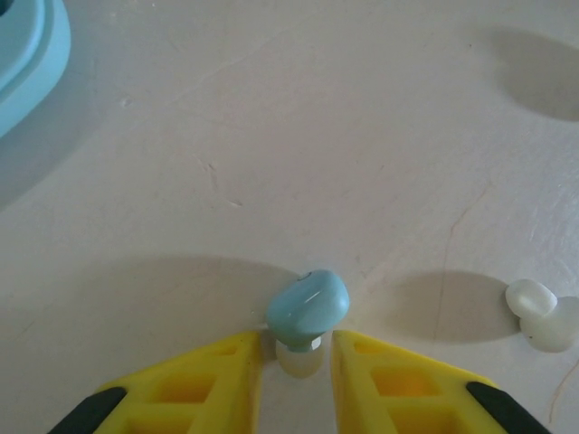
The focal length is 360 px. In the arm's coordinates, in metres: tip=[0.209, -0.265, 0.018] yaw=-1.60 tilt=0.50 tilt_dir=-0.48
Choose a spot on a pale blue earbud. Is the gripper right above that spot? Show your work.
Pale blue earbud: pixel (308, 306)
Spot straight below the gripper: (295, 348)
Gap right in the image ≈ 0.002 m
Gap up in the image ≈ 0.013 m
Image right, in the arm's axes = (cos(yaw), sin(yaw)) = (cos(-1.60), sin(-1.60)) = (-0.029, -1.000)
Image up, in the arm's axes = (-sin(yaw), cos(yaw)) = (1.000, -0.029)
Move = gap right × image right + gap up × image up = 0.002 × (-0.029, -1.000) + 0.013 × (1.000, -0.029) = (0.013, -0.002) m
Target = tip + move = (0.209, -0.265) + (0.013, -0.002) = (0.222, -0.267) m
Length of the move = √(0.013² + (-0.002)²) = 0.013 m
Lined up (within 0.02 m)? 0.013 < 0.02, so yes
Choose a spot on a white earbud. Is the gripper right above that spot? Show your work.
White earbud: pixel (534, 310)
Spot straight below the gripper: (295, 348)
Gap right in the image ≈ 0.069 m
Gap up in the image ≈ 0.007 m
Image right, in the arm's axes = (cos(yaw), sin(yaw)) = (cos(-1.60), sin(-1.60)) = (-0.029, -1.000)
Image up, in the arm's axes = (-sin(yaw), cos(yaw)) = (1.000, -0.029)
Move = gap right × image right + gap up × image up = 0.069 × (-0.029, -1.000) + 0.007 × (1.000, -0.029) = (0.005, -0.069) m
Target = tip + move = (0.209, -0.265) + (0.005, -0.069) = (0.214, -0.334) m
Length of the move = √(0.005² + (-0.069)²) = 0.069 m
Lined up (within 0.02 m)? 0.069 ≥ 0.02, so no
